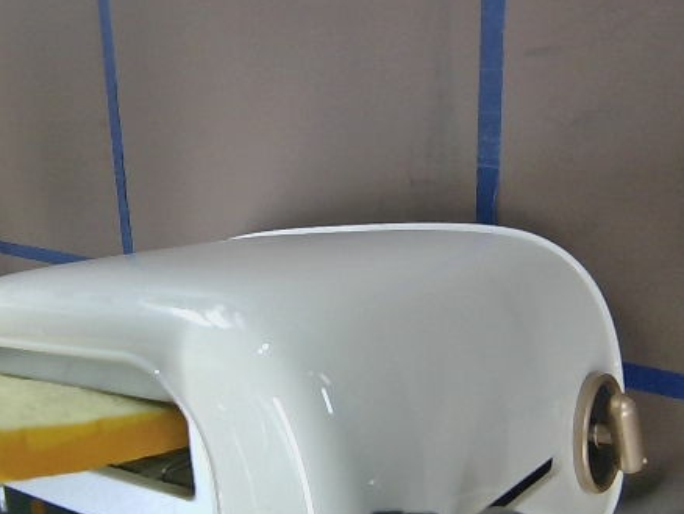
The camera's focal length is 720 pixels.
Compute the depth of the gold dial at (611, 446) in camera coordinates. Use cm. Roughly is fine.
23
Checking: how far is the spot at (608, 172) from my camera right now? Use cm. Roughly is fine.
26
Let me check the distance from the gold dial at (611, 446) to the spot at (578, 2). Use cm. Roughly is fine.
15
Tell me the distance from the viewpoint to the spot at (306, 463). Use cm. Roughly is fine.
15
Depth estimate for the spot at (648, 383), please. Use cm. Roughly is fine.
27
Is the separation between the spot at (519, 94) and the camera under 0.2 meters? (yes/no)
No
